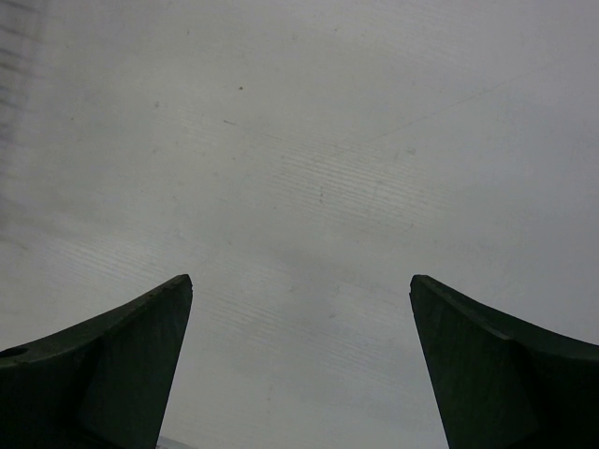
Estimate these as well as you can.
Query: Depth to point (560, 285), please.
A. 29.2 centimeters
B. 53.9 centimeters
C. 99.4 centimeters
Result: A. 29.2 centimeters
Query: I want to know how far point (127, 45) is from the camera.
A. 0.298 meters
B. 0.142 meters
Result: A. 0.298 meters
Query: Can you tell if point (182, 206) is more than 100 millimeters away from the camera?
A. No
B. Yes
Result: B. Yes
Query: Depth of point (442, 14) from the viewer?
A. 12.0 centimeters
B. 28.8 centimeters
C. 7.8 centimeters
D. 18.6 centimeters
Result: B. 28.8 centimeters
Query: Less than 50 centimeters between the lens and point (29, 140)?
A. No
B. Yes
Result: B. Yes
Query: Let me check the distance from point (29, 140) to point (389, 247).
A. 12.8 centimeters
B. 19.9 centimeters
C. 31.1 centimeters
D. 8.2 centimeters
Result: C. 31.1 centimeters
